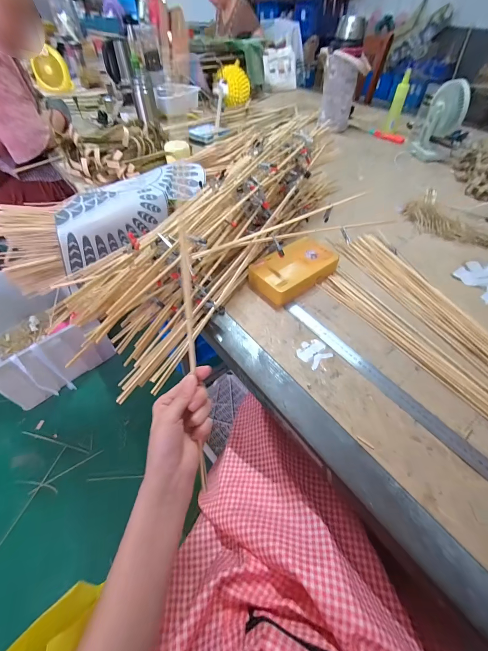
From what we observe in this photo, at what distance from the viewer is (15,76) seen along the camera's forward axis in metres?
0.923

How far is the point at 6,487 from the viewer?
3.294 feet

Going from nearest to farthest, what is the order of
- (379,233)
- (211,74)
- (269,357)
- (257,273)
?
1. (269,357)
2. (257,273)
3. (379,233)
4. (211,74)

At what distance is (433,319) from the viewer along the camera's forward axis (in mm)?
531

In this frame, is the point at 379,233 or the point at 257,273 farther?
the point at 379,233

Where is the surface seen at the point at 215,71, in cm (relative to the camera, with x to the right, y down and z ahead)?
(-14.0, -124.5, 136.9)

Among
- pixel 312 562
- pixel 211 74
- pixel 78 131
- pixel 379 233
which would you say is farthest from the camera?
pixel 211 74

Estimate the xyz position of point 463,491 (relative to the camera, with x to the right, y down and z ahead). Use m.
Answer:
(0.282, 0.213, 0.360)

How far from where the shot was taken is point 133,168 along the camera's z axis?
869mm

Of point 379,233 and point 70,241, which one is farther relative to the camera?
point 379,233

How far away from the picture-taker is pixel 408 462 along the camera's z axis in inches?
14.91

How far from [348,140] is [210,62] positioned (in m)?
0.805

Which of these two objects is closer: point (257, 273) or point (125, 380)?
point (125, 380)

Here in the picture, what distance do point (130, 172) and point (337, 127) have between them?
2.923 ft

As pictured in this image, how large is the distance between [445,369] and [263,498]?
0.372m

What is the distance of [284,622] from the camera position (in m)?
0.349

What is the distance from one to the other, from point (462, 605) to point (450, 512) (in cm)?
8.6

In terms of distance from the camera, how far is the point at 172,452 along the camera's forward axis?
0.306m

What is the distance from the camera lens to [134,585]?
0.898ft

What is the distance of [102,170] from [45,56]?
1313 mm

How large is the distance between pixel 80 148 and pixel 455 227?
1124 mm

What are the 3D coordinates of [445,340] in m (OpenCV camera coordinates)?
(0.366, 0.027, 0.507)

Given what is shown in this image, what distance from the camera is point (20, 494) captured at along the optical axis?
3.274ft
